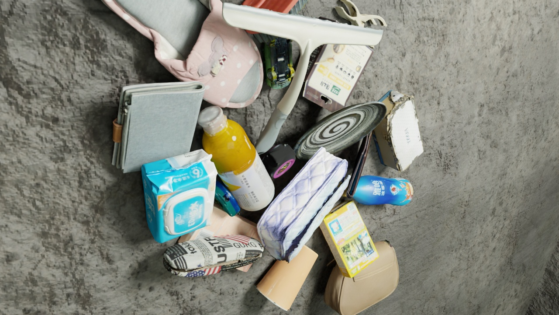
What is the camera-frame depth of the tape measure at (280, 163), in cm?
66.9
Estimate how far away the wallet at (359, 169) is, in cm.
77.3
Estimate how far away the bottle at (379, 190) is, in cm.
87.0
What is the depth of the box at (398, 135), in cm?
84.9
